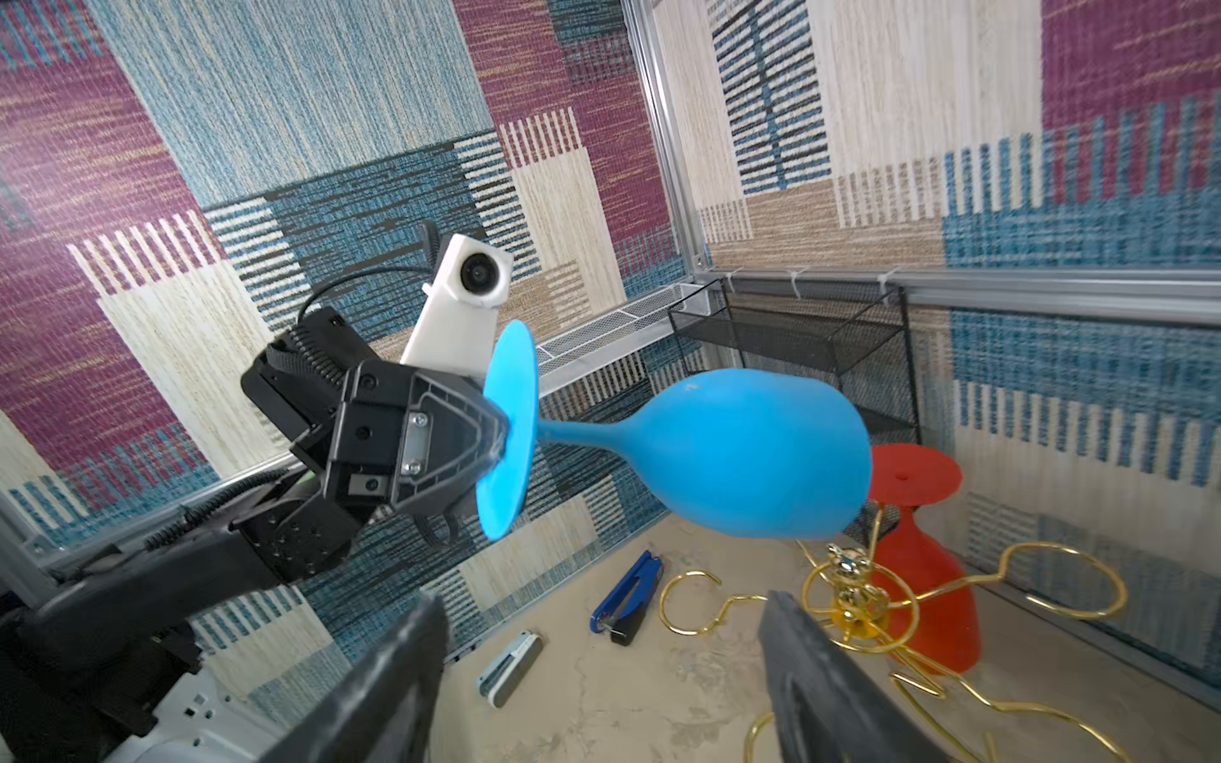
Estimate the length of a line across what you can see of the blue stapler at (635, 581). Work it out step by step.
True span ~ 13.9 cm
Edge pixels: (610, 631), (650, 552)
Span in the image = sqrt((650 - 610)**2 + (631 - 552)**2) = 89 px
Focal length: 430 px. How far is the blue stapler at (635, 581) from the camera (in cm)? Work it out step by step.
Depth = focal length * true span / span in the image = 430 * 13.9 / 89 = 67.2 cm
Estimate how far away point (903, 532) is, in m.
0.36
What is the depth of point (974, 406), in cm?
52.1
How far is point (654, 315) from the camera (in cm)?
76.5
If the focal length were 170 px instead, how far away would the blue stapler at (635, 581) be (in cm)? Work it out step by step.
Depth = focal length * true span / span in the image = 170 * 13.9 / 89 = 26.6 cm
